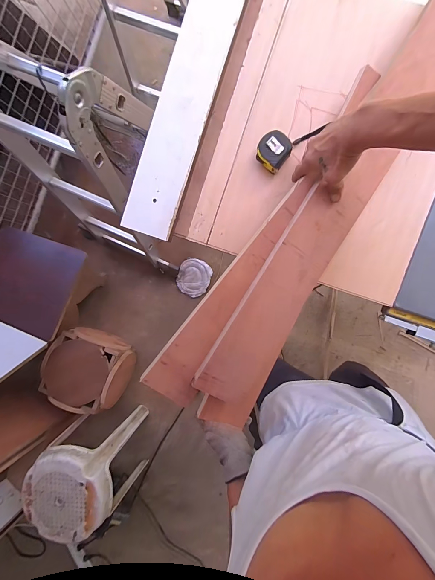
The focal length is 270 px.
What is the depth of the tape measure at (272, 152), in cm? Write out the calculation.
Opposite edges: (285, 134), (262, 165)
Physical span ≈ 7.5 cm
Span in pixels = √((285 − 262)² + (165 − 134)²) = 39 px
Distance from the camera = focal length × physical span ÷ span in pixels = 270 × 7.5 ÷ 39 = 51.9 cm
